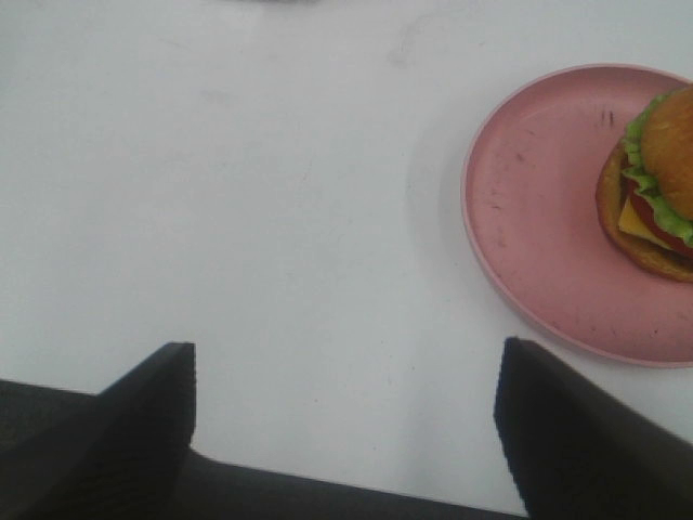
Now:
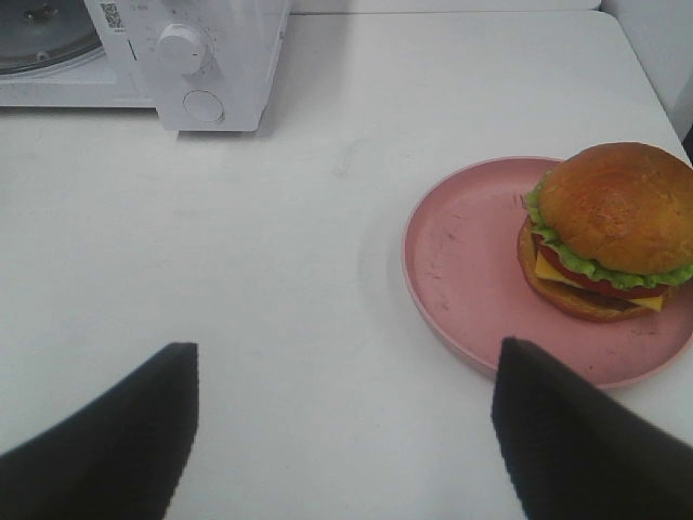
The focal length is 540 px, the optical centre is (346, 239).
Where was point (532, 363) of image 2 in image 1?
on the gripper
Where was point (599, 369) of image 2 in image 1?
[665, 337]
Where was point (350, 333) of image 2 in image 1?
[391, 261]
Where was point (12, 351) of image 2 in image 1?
[27, 240]
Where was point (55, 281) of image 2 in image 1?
[71, 162]
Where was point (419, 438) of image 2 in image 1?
[455, 388]
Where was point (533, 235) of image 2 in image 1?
[624, 177]
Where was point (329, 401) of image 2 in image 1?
[362, 336]
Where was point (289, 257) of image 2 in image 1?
[330, 163]
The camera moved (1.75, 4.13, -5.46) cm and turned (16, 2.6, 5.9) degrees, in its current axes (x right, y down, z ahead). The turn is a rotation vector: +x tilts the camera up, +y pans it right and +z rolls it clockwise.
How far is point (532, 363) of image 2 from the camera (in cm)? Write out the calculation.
Same point in image 1: it moves with the camera, so can't triangulate
Estimated depth ≈ 10.4 cm
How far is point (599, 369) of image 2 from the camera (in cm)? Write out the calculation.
Same point in image 1: (665, 337)
Lens distortion: small
Without the rotation = (665, 337) rotated by (-16, -2.6, -5.9) degrees = (675, 464)
Disparity in y = 464 - 369 = 95 px
Pixels from centre = 464 - 239 = 225 px
Depth = (focal length × move down - pixels from centre × move ahead) / disparity = (540 × 4.13 - 225 × (-5.46)) / 95 = (2230.2 - (-1228.5)) / 95 = 3458.7 / 95 = 36.4 cm
